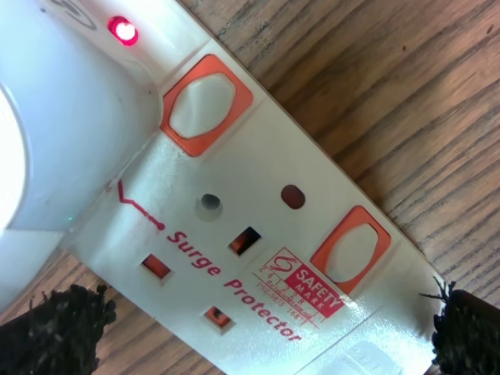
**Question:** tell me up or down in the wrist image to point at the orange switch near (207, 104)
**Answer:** up

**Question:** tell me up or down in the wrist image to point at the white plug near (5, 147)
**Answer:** up

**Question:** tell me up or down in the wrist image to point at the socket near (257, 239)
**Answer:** up

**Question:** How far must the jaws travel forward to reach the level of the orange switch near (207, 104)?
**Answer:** 0.4 in

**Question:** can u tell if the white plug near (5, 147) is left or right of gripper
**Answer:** left

